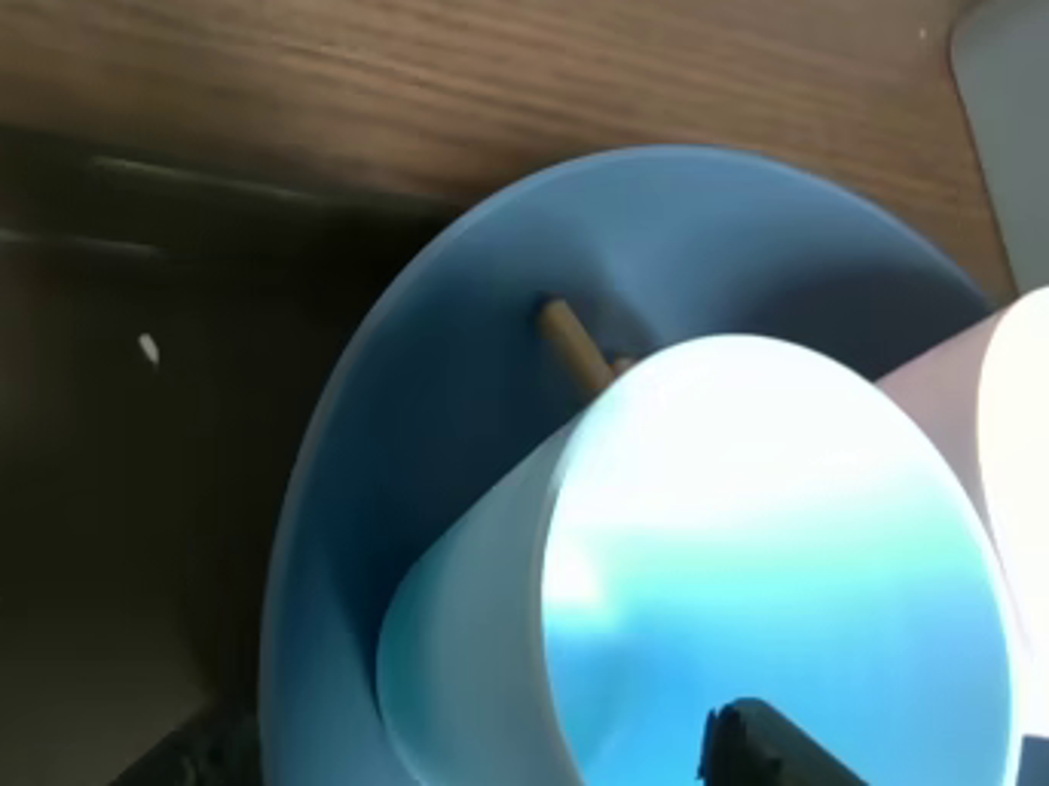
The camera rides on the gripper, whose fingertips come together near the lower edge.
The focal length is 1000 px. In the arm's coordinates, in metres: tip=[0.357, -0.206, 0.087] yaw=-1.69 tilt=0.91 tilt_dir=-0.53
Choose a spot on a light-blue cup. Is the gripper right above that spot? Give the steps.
Light-blue cup: pixel (723, 552)
Where the gripper would land: (298, 755)
Offset right in the picture ≈ 0.070 m
Offset up in the picture ≈ 0.034 m
Picture right, in the arm's axes = (cos(yaw), sin(yaw)) = (cos(-1.69), sin(-1.69)) = (-0.119, -0.993)
Picture up, in the arm's axes = (-sin(yaw), cos(yaw)) = (0.993, -0.119)
Move = offset right × picture right + offset up × picture up = 0.070 × (-0.119, -0.993) + 0.034 × (0.993, -0.119) = (0.025, -0.074) m
New position = tip + move = (0.357, -0.206) + (0.025, -0.074) = (0.382, -0.280) m
Distance to move = √(0.025² + (-0.074)²) = 0.078 m
Lined up (within 0.02 m)? 0.078 ≥ 0.02, so no
